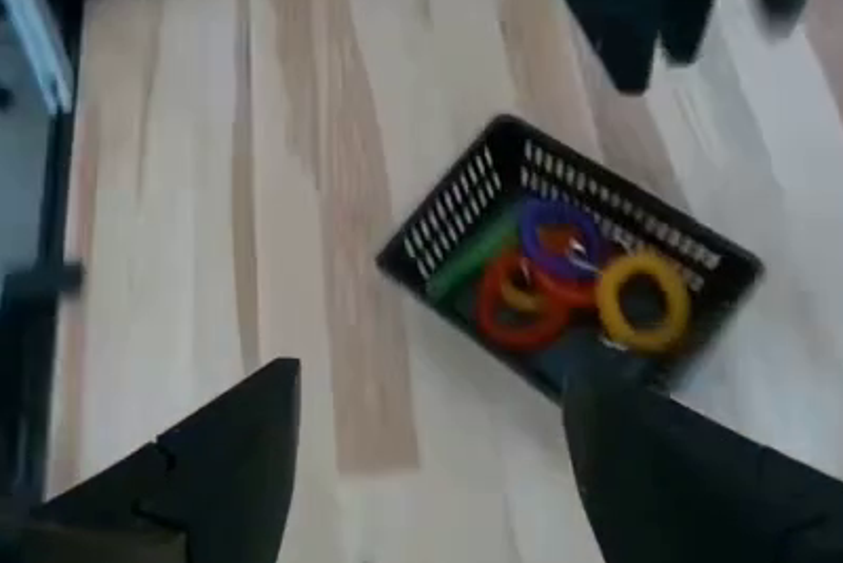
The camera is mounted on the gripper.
> What's the camera depth reading for the basket @ 567,287? Roughly is fine. Write numbers in words.
thirty-six centimetres
> Give the lateral move that would center the gripper on the basket @ 567,287. Roughly is fine. Write numbers in words.
right nine centimetres
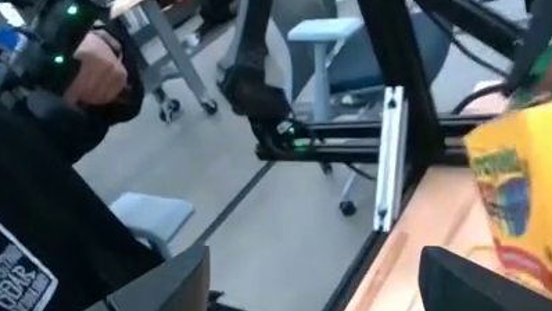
> What's the camera depth reading for the box @ 538,206? Roughly is fine. Write numbers in words.
twelve centimetres
> Give the lateral move that would center the gripper on the box @ 538,206. Roughly is fine. Write numbers in words.
right six centimetres
